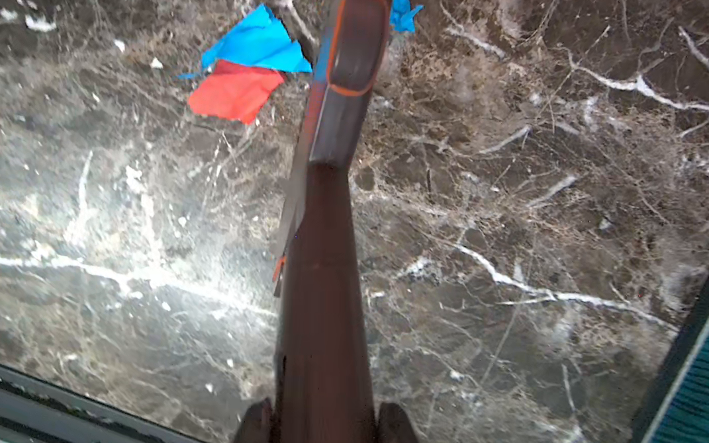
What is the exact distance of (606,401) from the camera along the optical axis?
0.409m

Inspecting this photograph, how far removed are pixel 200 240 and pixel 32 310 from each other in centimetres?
14.4

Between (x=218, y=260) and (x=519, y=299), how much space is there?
0.243 metres

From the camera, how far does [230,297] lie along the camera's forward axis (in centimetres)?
35.4

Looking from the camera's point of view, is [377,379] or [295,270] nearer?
[295,270]

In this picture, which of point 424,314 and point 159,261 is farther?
point 424,314

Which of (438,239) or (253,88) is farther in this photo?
(438,239)

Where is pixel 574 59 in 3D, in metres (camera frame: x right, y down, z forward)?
(0.163, -0.115, 0.339)

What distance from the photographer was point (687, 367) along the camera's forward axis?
0.458m

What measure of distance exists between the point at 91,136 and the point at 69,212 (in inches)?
2.28

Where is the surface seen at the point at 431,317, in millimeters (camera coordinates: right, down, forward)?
(60, 71, 376)

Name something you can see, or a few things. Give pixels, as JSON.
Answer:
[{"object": "dark brown brush", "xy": [353, 51]}]

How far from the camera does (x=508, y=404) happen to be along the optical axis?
1.316 ft

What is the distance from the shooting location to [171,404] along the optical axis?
37.0 cm

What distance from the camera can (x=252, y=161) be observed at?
33.1cm

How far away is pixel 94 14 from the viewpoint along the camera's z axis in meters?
0.294

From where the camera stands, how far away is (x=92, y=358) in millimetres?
354

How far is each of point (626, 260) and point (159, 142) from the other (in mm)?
378
